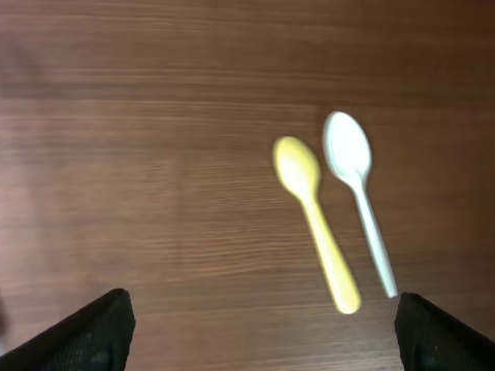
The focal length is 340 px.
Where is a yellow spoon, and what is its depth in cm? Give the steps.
Position in the image: (298, 168)
Opposite edges: (287, 138), (345, 314)
Apparent span = sqrt((345 - 287)^2 + (314 - 138)^2) = 185 px
True span: about 15.8 cm
Distance from the camera = focal length * true span / apparent span = 340 * 15.8 / 185 = 29.0 cm
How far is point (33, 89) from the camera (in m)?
0.259
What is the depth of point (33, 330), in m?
0.249
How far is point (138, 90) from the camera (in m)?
0.272
